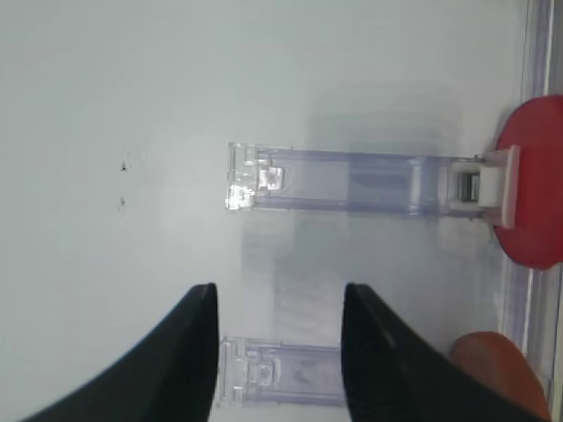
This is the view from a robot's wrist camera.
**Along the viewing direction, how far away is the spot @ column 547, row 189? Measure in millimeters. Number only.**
206

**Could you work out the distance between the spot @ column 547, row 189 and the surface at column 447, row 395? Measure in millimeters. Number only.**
165

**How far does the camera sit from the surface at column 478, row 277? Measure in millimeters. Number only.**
280

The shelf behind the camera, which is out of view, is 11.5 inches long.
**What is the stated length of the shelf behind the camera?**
11.5 inches

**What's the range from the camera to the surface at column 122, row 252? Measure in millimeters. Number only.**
281

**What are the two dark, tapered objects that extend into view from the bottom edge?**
Gripper fingers

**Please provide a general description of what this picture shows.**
A dark two-fingered gripper is positioned above a pale surface with clear plastic strips, with a red rounded object and an orange-red one near the right edge.

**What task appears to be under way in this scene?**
The exact task is unclear, although the gripper appears to be positioned to handle something nearby.

